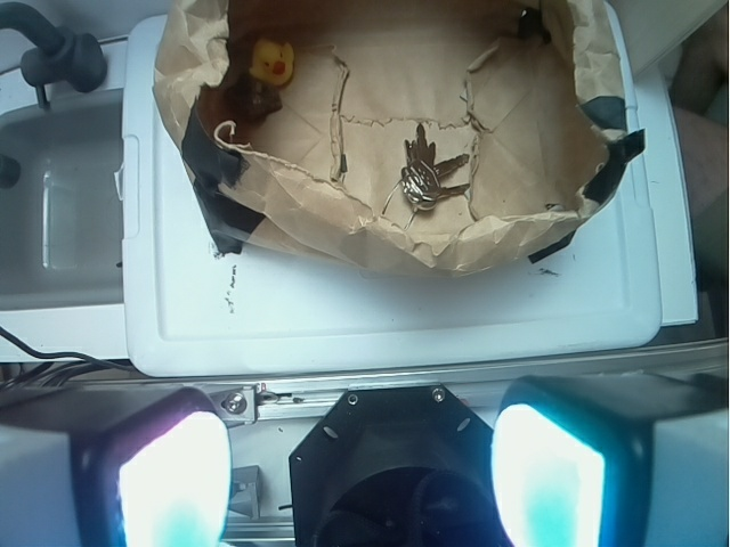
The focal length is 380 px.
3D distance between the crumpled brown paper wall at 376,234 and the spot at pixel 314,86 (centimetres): 19
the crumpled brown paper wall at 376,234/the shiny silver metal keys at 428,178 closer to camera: crumpled brown paper wall
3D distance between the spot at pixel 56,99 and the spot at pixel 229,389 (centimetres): 29
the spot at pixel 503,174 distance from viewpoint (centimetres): 28
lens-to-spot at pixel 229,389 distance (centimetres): 28
